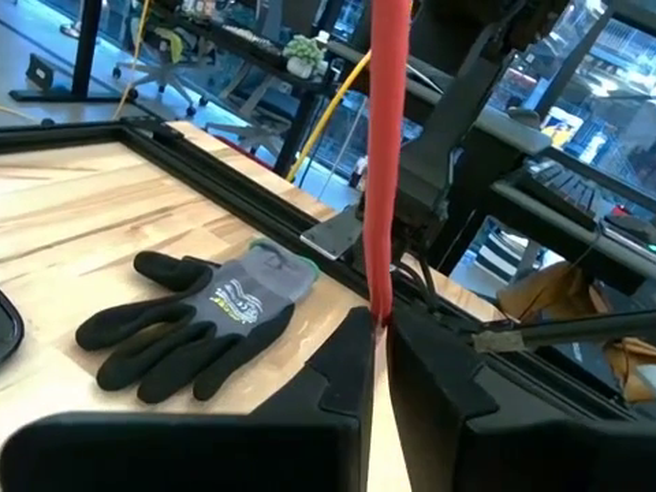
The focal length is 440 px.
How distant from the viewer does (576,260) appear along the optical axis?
30.02 inches

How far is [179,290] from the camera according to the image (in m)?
0.374

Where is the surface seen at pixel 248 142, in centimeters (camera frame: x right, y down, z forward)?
(-49.1, -63.3, 272.6)

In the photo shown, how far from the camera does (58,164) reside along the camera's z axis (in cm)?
47.5

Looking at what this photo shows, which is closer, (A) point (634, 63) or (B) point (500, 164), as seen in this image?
(B) point (500, 164)

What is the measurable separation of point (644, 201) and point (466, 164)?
2661 mm

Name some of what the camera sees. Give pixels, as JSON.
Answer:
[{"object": "red wire", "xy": [380, 295]}]

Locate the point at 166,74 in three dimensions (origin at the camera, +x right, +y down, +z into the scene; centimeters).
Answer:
(-116.9, -123.8, 319.3)

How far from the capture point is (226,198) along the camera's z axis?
1.789 feet

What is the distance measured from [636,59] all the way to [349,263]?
3108 mm

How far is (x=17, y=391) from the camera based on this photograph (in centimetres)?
25.6

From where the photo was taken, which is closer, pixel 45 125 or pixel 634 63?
pixel 45 125

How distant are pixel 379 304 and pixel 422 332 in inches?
0.63

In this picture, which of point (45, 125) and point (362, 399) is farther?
point (45, 125)

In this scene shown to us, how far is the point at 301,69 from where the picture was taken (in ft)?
5.712

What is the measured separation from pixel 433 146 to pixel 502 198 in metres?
0.404

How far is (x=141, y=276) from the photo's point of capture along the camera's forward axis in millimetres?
382

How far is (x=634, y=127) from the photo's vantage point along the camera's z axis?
2786 mm
